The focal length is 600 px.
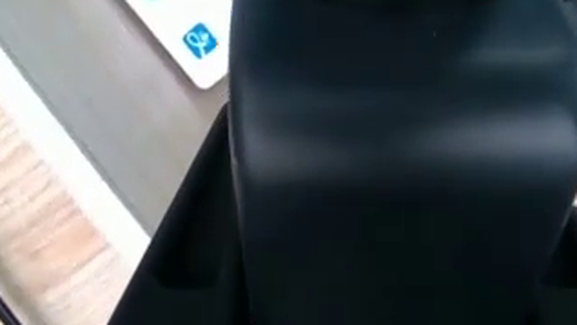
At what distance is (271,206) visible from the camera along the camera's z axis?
0.06 metres

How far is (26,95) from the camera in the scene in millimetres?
268

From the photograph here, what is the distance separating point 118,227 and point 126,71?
9.7cm

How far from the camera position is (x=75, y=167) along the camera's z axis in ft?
0.89

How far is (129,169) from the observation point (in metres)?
0.29

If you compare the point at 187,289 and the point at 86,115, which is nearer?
the point at 187,289

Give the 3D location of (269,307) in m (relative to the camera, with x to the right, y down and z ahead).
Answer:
(-0.002, 0.018, 0.076)

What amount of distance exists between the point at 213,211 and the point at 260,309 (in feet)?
0.08

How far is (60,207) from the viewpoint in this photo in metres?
0.28

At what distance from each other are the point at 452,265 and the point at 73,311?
266 millimetres

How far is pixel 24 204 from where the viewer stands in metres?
0.29

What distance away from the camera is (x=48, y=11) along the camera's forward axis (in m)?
0.31

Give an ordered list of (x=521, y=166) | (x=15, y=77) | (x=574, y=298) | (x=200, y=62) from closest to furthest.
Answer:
(x=521, y=166)
(x=574, y=298)
(x=15, y=77)
(x=200, y=62)

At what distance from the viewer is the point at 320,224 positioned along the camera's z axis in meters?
0.07

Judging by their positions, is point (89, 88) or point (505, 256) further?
point (89, 88)

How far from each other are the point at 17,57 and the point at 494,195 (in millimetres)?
261

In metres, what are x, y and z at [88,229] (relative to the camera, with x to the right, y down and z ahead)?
(-0.092, 0.031, 0.279)

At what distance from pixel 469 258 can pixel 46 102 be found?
0.797 ft

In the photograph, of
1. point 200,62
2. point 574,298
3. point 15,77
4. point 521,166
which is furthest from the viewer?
point 200,62

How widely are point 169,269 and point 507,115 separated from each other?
53mm

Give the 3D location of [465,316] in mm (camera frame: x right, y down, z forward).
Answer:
(23, 20, 76)

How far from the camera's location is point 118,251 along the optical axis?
27.5 cm

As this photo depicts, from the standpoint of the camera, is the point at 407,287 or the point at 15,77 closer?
the point at 407,287
